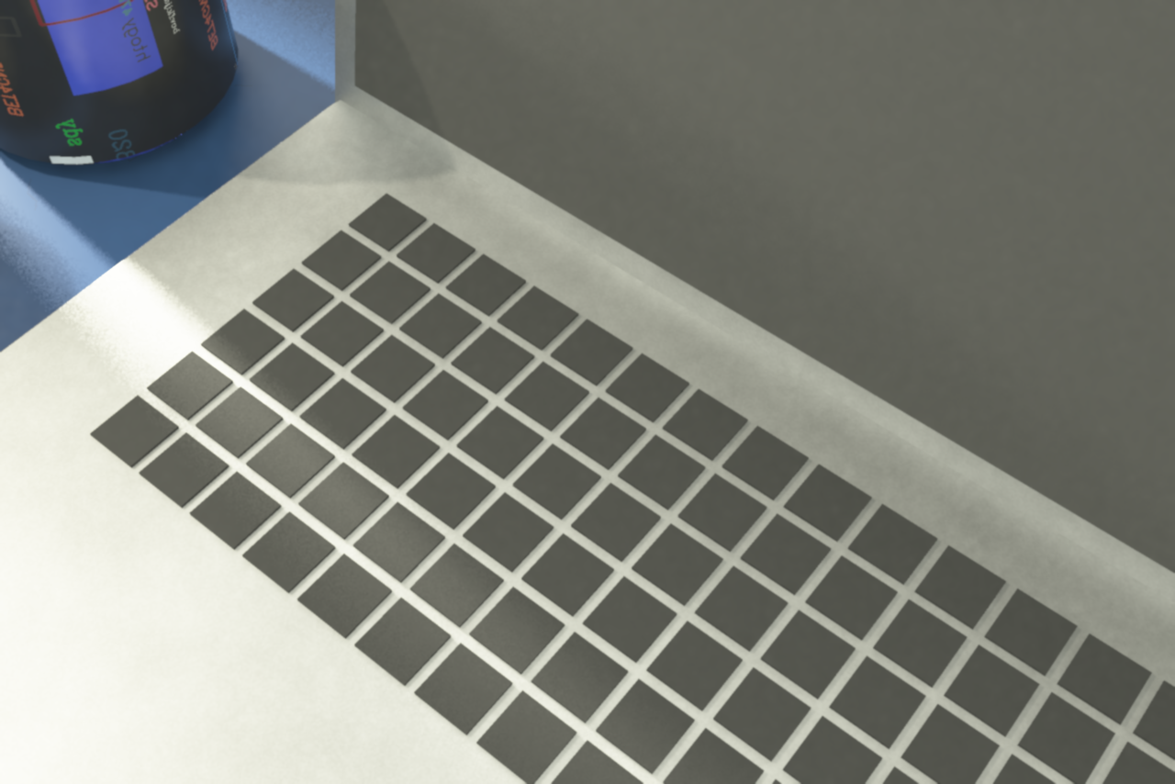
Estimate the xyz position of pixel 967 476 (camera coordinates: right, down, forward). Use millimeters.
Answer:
(97, 21, 354)

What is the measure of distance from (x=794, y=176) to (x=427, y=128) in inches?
5.02

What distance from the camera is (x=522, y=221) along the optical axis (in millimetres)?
405

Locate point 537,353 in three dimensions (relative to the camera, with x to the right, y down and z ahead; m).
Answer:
(-0.014, -0.010, 0.376)

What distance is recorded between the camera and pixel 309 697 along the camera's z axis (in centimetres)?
31.7

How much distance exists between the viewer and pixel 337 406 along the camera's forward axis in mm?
364

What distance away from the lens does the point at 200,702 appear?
0.32 metres

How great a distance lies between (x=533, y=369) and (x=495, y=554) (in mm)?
58

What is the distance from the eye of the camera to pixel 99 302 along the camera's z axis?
386 mm

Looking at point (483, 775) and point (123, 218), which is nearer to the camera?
point (483, 775)

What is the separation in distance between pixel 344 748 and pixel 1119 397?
0.19 meters

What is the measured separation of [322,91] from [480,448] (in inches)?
6.35

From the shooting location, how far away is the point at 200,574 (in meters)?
0.34

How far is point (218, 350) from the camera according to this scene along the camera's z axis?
14.76 inches

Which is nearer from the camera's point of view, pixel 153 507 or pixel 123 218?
pixel 153 507

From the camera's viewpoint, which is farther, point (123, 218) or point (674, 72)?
point (123, 218)

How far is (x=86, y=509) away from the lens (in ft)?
1.14

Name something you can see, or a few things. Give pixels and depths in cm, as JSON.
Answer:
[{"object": "laptop", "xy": [628, 416], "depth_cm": 36.4}]
